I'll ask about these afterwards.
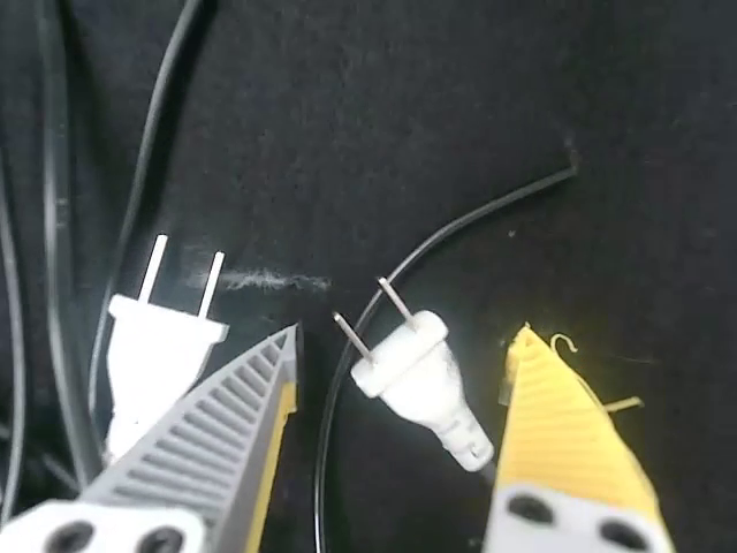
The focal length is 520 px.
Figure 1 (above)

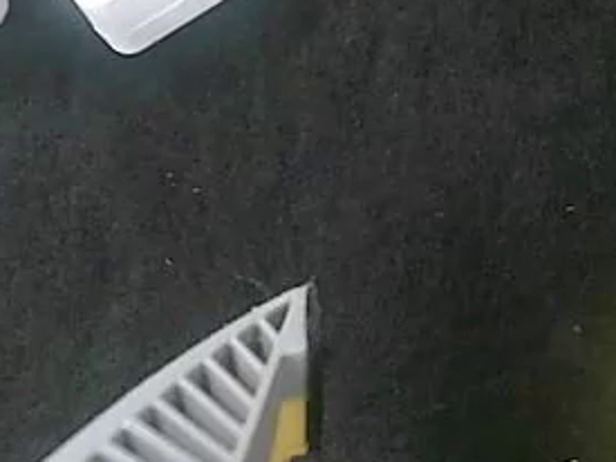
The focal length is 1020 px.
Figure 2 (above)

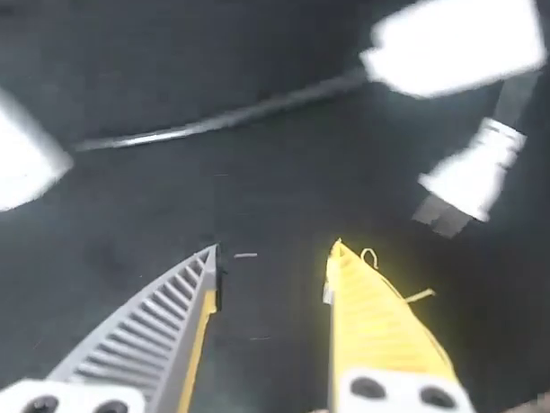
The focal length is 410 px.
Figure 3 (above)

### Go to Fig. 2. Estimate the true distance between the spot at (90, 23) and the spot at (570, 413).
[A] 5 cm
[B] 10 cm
B

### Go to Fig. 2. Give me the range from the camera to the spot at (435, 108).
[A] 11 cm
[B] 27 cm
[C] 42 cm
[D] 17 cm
D

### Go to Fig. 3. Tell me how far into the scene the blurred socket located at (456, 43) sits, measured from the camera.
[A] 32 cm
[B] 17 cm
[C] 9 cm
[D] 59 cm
B

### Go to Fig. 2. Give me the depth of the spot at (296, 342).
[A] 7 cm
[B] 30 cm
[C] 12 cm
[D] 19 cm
C

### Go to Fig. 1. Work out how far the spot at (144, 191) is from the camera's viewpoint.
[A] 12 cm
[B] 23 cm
A

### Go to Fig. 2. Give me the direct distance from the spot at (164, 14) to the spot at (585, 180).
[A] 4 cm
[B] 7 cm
B

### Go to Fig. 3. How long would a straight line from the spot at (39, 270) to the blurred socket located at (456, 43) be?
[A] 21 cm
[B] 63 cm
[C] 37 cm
A

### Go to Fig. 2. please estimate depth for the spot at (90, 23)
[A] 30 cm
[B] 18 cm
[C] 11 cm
B

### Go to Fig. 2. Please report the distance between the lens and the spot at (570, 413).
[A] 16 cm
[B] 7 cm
A

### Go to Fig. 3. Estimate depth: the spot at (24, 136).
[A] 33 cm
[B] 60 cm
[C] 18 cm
C

